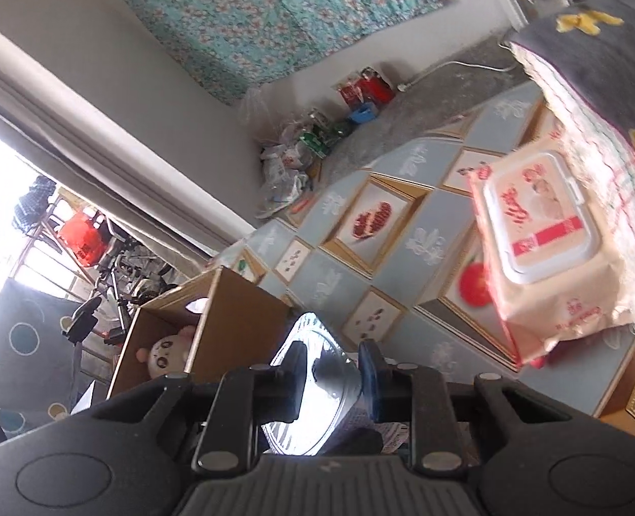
**Farther one, the plush toy at (168, 356) or point (622, 223)? Not visible? Then just say "None".**
the plush toy at (168, 356)

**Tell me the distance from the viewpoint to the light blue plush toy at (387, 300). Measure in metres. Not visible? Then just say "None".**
None

**Any idea how far the cardboard box at (203, 343) is from point (309, 132)? Measure in metres. Not visible? Then just say "None".**
around 1.53 m

**Can you tell how far the pink wet-wipe pack at (540, 241) is from the camera? Measure in metres. Not visible? Then just say "None".**
around 0.25 m

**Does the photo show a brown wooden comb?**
no

